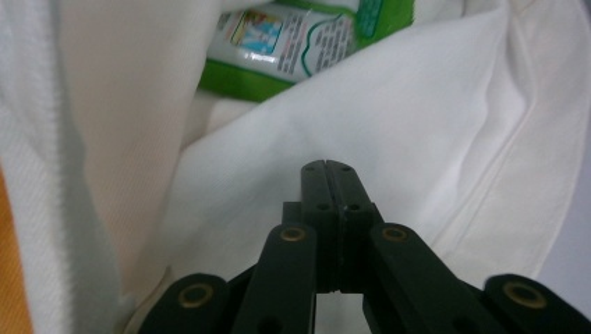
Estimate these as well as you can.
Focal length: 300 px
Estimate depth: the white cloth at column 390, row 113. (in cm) It's about 12.7 cm away.
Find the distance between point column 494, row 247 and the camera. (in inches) It's about 6.2 in away.
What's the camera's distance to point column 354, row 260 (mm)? Roughly 78 mm from the viewpoint.
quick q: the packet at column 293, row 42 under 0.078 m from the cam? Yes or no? no
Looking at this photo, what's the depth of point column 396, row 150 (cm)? The camera is 13.2 cm from point column 396, row 150.
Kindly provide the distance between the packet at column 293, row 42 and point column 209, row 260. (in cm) It's about 10.4 cm.
